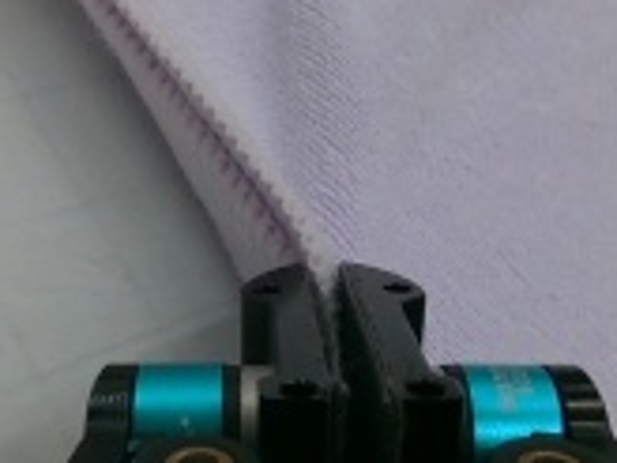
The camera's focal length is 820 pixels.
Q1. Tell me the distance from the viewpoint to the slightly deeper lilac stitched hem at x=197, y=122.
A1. 0.121 meters.

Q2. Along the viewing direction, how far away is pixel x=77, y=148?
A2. 0.131 meters.

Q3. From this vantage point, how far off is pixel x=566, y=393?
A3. 0.082 meters.

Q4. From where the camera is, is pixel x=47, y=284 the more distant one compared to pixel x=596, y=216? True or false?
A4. False.

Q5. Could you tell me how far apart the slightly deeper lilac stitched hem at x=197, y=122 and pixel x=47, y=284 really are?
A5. 0.032 meters.

